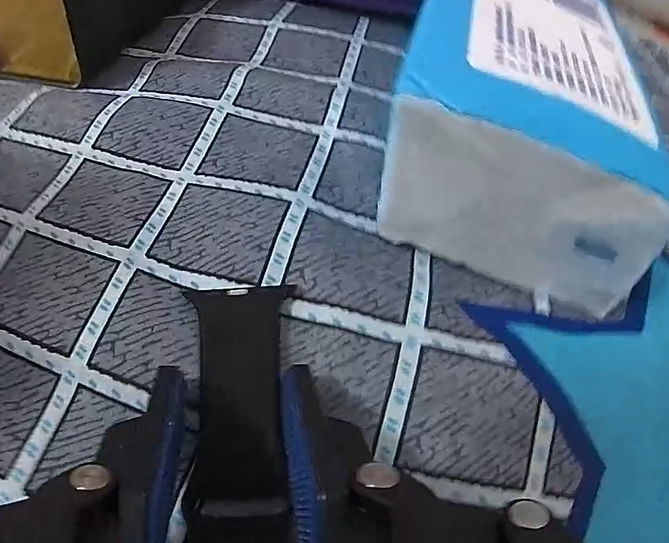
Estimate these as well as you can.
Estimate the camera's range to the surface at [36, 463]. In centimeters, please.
The surface at [36, 463] sits about 10.3 centimeters away.
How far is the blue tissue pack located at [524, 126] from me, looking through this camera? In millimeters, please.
Roughly 115 millimeters.
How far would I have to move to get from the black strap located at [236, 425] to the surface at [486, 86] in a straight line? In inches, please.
I get 4.2 inches.
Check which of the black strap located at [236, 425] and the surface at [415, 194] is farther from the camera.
The more distant is the surface at [415, 194].
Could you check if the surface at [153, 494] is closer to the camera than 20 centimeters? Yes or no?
Yes.
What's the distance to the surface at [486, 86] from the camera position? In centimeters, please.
Looks like 12.2 centimeters.
